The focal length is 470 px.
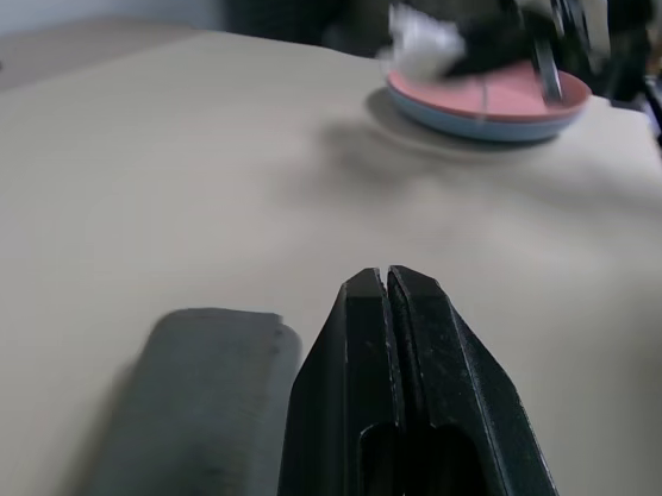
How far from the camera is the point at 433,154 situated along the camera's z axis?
0.376 meters

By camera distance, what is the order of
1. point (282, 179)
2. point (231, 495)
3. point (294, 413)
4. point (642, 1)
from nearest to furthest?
point (294, 413)
point (231, 495)
point (642, 1)
point (282, 179)

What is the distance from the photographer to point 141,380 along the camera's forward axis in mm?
160

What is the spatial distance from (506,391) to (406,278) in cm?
2.6

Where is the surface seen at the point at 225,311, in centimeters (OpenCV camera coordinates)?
(-4.1, 2.5, 18.6)

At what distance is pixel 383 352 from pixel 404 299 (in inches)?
0.55

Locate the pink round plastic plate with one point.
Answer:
(483, 95)

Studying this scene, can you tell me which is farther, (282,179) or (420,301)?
(282,179)

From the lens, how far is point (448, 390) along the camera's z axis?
0.061 m

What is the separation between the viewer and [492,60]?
0.275 meters

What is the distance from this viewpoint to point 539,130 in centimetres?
39.9

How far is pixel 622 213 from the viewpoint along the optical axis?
0.317 meters

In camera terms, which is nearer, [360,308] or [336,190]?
[360,308]

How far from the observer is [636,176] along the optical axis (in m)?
0.363

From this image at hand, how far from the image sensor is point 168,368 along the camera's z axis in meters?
0.163

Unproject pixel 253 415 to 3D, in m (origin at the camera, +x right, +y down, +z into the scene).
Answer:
(-0.025, 0.054, 0.153)

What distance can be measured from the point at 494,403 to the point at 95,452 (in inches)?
6.07

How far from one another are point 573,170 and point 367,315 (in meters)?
0.351
